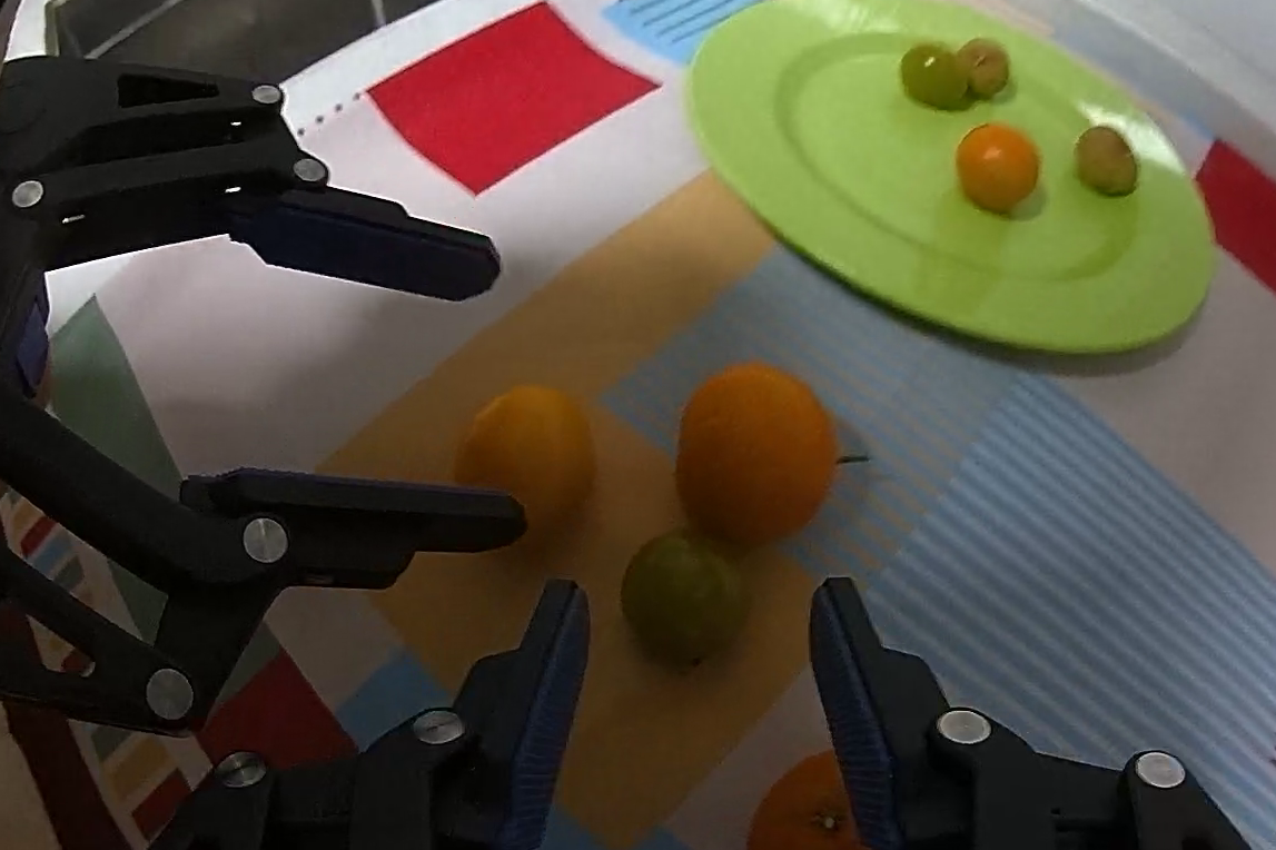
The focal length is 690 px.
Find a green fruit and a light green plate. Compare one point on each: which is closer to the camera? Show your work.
Green fruit: at (679, 589), depth ≈ 13.4 cm
Light green plate: at (802, 117), depth ≈ 24.3 cm
Comparison: 13.4 < 24.3
Closer: green fruit
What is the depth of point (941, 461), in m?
0.18
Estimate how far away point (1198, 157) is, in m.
0.26
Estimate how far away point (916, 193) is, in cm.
22.6
